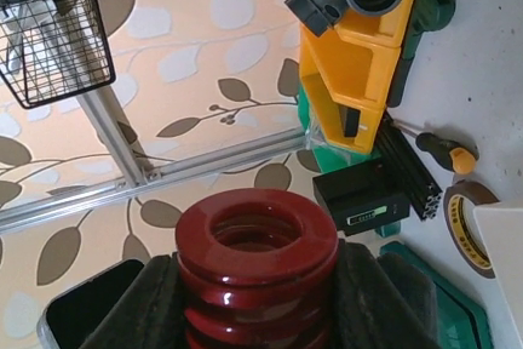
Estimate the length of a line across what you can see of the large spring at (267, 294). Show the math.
Actual size ≈ 2.5 cm
Endpoints: (188, 294), (329, 294)
Apparent size = 329 − 188 = 141 px
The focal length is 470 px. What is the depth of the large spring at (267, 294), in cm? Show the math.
Distance from the camera = focal length × actual size ÷ apparent size = 470 × 2.5 ÷ 141 = 8.3 cm
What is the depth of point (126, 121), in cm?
79.3
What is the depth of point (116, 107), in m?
0.75
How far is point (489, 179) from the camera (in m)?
0.47
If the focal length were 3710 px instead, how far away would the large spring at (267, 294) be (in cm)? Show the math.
Distance from the camera = focal length × actual size ÷ apparent size = 3710 × 2.5 ÷ 141 = 65.8 cm
